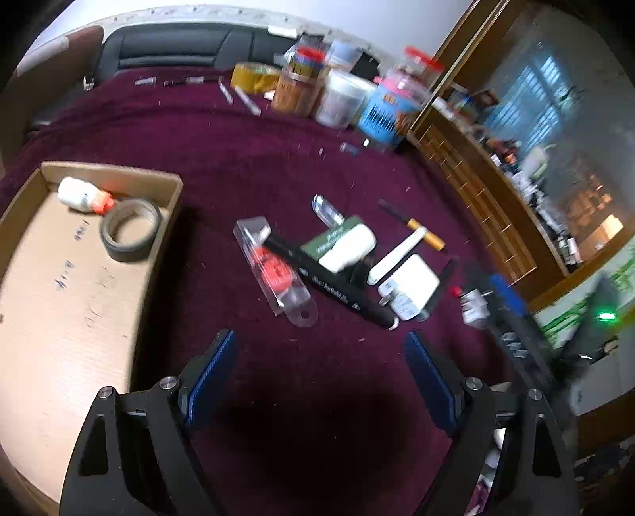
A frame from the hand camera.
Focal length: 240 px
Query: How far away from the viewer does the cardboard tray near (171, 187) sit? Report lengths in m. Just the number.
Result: 0.170
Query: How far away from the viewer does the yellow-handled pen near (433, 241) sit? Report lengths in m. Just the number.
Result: 0.320
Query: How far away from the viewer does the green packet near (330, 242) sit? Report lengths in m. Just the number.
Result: 0.220
